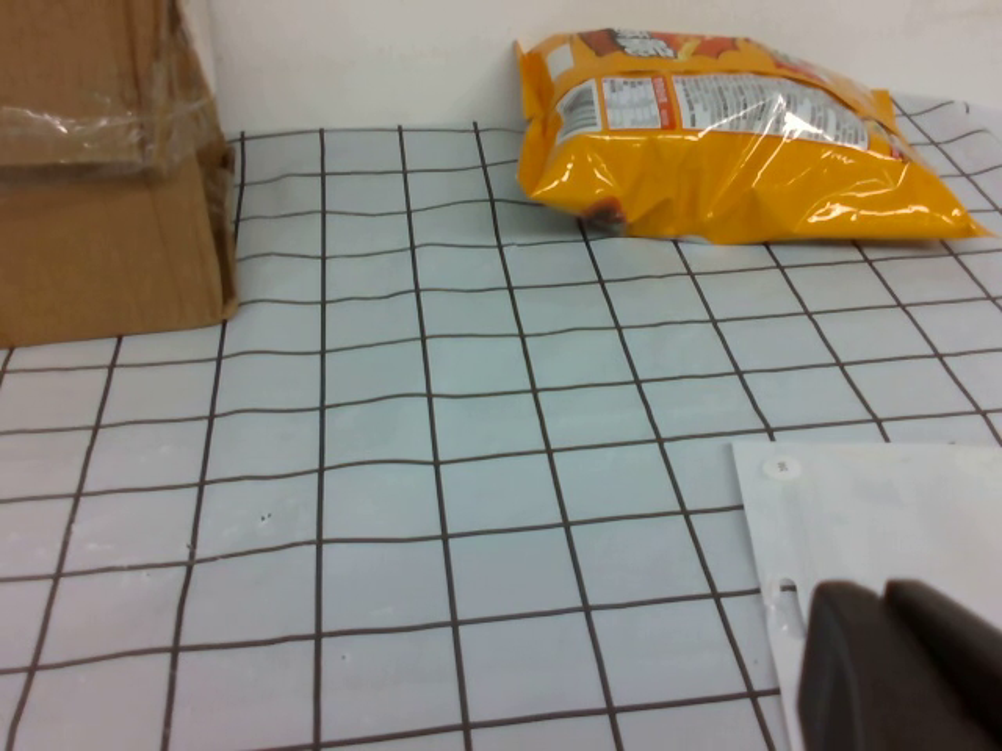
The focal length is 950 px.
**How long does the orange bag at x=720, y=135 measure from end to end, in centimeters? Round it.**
22 cm.

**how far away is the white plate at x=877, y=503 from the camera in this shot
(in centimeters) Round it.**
40 cm.

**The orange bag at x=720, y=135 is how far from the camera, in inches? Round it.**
20 in.

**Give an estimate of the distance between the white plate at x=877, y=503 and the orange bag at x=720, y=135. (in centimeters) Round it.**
21 cm.

